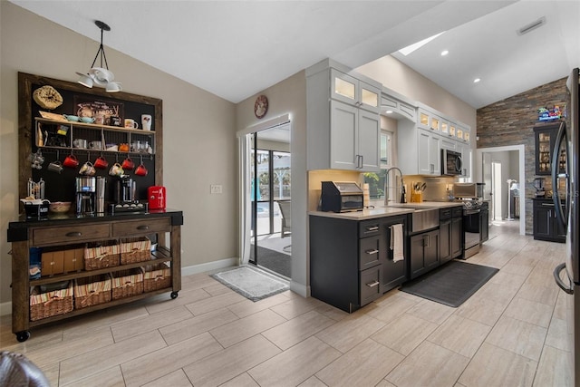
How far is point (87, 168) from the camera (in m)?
2.785
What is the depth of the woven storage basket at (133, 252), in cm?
263.1
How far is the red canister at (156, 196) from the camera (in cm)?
311.1
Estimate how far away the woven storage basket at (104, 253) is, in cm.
244.5
